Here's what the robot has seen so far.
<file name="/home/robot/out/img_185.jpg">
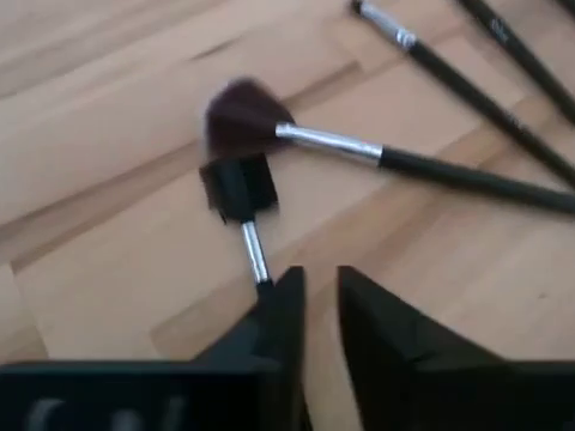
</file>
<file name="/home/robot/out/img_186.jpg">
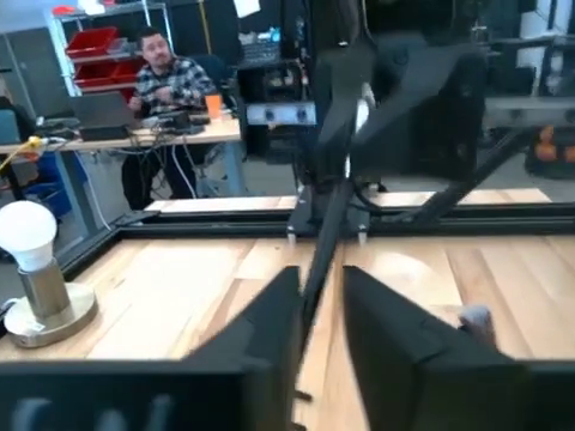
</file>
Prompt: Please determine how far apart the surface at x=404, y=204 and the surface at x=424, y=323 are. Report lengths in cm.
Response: 58.2

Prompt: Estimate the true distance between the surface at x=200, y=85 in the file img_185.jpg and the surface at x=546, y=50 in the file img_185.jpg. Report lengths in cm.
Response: 15.7

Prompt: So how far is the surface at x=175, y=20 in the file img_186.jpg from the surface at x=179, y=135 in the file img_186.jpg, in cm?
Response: 268.3

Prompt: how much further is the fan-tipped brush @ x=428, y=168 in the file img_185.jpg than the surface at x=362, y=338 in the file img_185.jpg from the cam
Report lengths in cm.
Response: 6.5

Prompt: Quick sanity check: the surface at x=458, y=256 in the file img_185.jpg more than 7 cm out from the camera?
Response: Yes.

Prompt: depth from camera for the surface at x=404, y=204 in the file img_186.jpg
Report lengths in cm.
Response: 62.8

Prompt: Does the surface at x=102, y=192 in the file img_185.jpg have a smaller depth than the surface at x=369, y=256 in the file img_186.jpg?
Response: Yes.

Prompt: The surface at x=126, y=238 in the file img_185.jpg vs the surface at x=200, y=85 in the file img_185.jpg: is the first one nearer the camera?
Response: Yes.

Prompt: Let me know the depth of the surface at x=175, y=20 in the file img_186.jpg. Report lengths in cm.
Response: 397.2

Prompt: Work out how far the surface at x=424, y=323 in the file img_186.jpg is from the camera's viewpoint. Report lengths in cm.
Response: 7.0

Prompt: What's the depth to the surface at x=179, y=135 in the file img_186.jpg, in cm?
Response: 191.1

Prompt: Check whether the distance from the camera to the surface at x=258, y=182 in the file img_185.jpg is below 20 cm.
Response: Yes.

